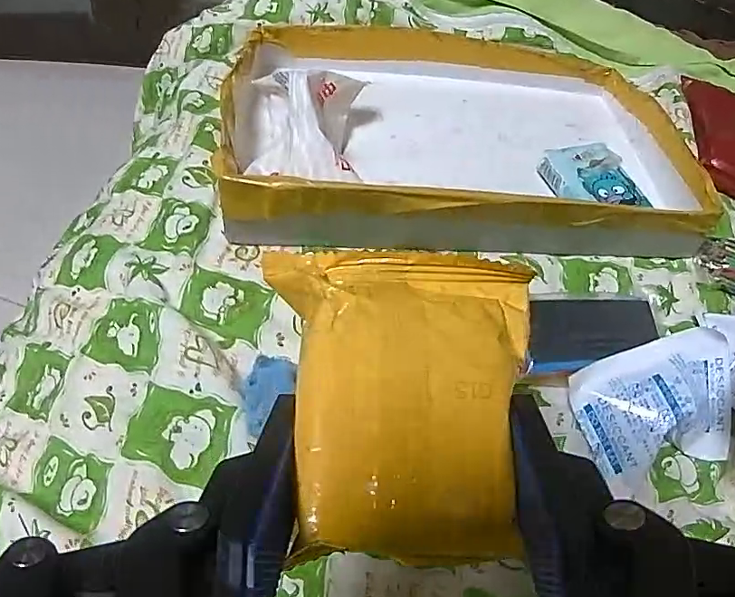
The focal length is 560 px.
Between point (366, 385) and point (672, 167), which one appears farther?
point (672, 167)

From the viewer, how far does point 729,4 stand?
0.88m

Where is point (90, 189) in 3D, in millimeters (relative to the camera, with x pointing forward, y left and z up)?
(1001, 559, 208)

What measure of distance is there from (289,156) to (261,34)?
144 mm

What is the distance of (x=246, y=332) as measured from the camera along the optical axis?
0.819ft

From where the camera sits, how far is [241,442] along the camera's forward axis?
209mm

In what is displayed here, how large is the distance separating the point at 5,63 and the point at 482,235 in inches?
68.75

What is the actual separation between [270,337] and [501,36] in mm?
340

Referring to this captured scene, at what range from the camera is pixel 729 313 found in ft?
0.94

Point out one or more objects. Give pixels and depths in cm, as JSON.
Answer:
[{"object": "shallow yellow-edged tray", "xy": [644, 117], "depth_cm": 36.3}, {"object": "green-and-white quilt", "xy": [119, 380], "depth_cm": 23.1}, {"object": "yellow packet", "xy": [409, 398], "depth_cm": 10.5}, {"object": "small blue cartoon packet", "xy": [595, 176], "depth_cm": 32.6}, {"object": "white plastic bag", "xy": [300, 135], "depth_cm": 28.5}]

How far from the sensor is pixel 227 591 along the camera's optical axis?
0.222 ft

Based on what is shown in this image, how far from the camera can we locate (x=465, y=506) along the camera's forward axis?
0.310 ft

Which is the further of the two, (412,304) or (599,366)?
(599,366)

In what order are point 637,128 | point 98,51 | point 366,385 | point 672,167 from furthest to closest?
point 98,51, point 637,128, point 672,167, point 366,385

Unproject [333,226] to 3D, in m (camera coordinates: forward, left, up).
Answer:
(0.274, 0.017, 0.035)

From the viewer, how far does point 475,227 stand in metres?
0.28

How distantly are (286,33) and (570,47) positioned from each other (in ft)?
0.85

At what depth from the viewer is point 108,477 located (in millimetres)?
199
